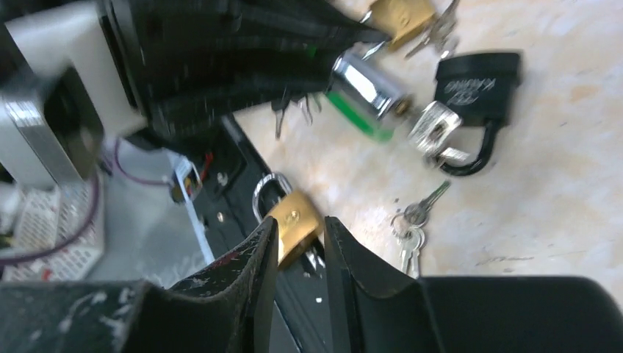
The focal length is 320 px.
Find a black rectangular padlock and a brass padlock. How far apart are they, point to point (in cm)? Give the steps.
Black rectangular padlock: at (477, 77), depth ≈ 22.1 cm
Brass padlock: at (294, 212), depth ≈ 30.1 cm
Difference in the image plane ≈ 16.7 cm
Depth difference = 30.1 − 22.1 = 8.0 cm
Distance = √(difference in the image plane² + depth difference²) = √(16.7² + 8.0²) = 18.5 cm
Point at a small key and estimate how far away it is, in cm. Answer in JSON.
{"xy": [418, 209], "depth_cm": 24.4}
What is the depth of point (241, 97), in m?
0.170
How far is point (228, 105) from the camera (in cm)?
17.1
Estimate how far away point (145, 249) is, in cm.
48.4
